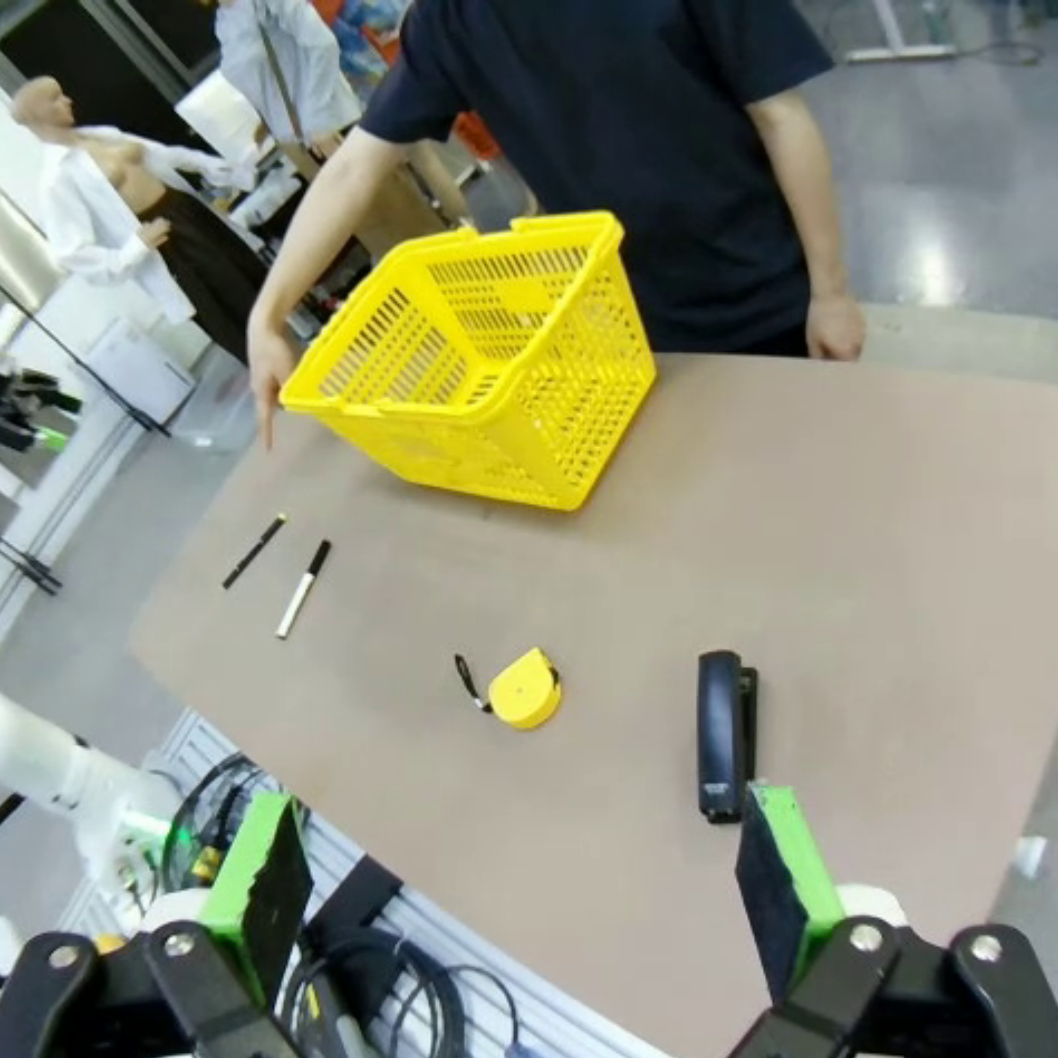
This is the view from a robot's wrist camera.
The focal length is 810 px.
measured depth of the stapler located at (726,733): 52.6cm
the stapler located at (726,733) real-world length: 12.0cm
